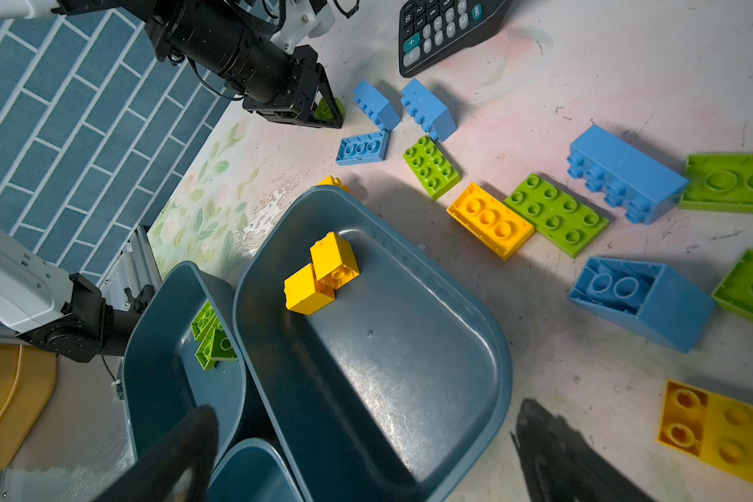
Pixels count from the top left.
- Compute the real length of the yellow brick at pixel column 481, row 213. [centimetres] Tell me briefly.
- I'd put the yellow brick at pixel column 481, row 213 at 6.6 centimeters.
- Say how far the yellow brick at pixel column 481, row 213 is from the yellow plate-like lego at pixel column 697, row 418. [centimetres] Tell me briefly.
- Estimated: 16.1 centimeters.
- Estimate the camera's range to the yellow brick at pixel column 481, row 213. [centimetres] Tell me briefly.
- The camera is 25.3 centimeters from the yellow brick at pixel column 481, row 213.
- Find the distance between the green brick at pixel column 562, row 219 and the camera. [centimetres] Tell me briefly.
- 22.2 centimeters or so.
